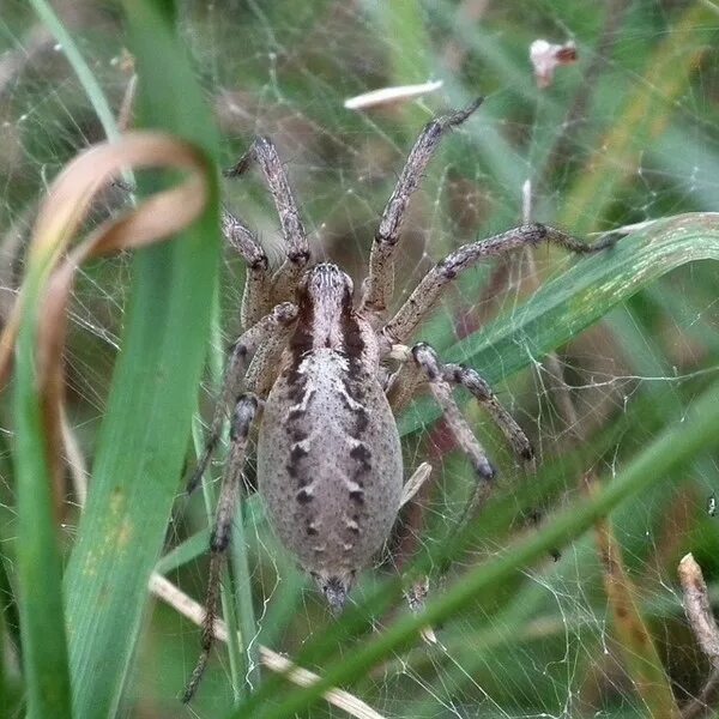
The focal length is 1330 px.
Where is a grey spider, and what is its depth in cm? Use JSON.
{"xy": [337, 386], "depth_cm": 5.7}
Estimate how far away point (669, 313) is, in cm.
6.6
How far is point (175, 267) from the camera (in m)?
0.04
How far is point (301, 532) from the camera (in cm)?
5.4
